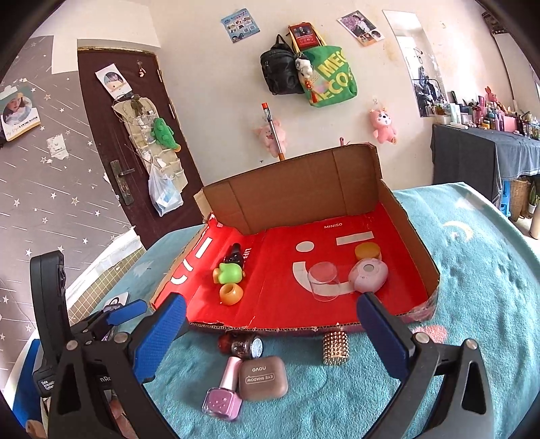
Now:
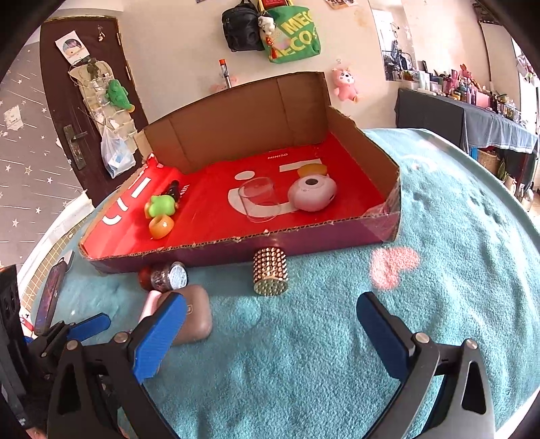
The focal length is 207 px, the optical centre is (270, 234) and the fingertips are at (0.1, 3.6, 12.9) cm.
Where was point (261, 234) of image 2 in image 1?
[333, 326]
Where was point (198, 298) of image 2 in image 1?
[278, 368]
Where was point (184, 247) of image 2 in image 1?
[268, 330]
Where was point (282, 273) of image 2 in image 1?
[346, 351]
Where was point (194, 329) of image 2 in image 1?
[275, 391]
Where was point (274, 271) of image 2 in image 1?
[340, 351]
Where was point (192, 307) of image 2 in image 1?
[273, 375]
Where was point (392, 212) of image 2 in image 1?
[431, 306]
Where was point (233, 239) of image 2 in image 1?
[311, 329]
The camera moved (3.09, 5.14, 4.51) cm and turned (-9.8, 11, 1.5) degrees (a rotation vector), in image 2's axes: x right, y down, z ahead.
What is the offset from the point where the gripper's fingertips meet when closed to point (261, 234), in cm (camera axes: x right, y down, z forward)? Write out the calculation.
Same point in image 1: (333, 326)
Lens distortion: too large to triangulate
Depth by eye ≈ 14.2 cm
Right of the camera = (x − centre x) × depth / focal length = (261 − 270) × 14.2 / 207 = -0.6 cm
Down from the camera = (y − centre y) × depth / focal length = (234 − 234) × 14.2 / 207 = 0.0 cm
Offset = (right, down, depth) − fingertips = (-0.6, 0.0, 14.2) − (0.1, 3.6, 12.9) = (-0.7, -3.6, 1.3) cm
Would closing now pinch that exact spot? no
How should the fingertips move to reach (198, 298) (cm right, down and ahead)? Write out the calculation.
Same point in image 1: (278, 368)
Lens distortion: too large to triangulate
Depth by eye ≈ 14.7 cm
Right of the camera ≈ -5.6 cm
Down from the camera ≈ 4.9 cm
Offset = (right, down, depth) − fingertips = (-5.6, 4.9, 14.7) − (0.1, 3.6, 12.9) = (-5.7, 1.3, 1.8) cm
Would closing now pinch that exact spot? no
